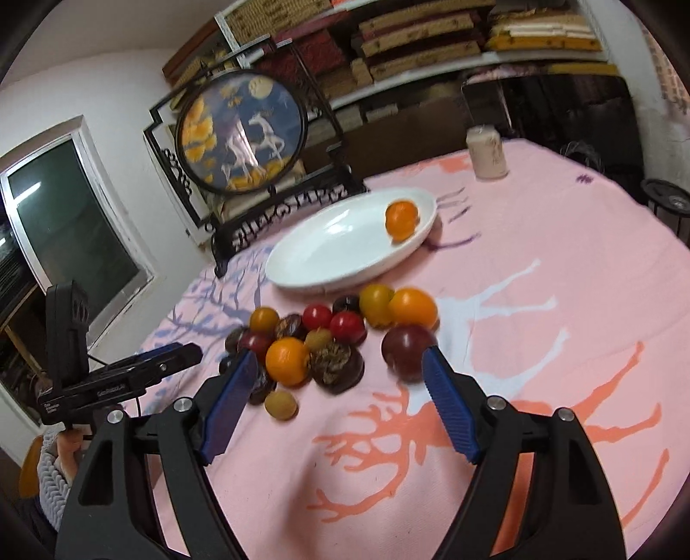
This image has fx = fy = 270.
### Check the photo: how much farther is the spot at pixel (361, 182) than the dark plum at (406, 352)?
About 38.1 cm further away.

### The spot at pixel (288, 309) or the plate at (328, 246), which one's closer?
Pretty sure it's the spot at pixel (288, 309).

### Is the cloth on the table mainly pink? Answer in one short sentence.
Yes, the tablecloth is mainly pink.

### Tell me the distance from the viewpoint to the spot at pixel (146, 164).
Close to 109.6 cm.

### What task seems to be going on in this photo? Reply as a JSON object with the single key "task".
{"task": "moving fruit between the table and a dish with a gripper"}

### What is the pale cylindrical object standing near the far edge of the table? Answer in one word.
Can

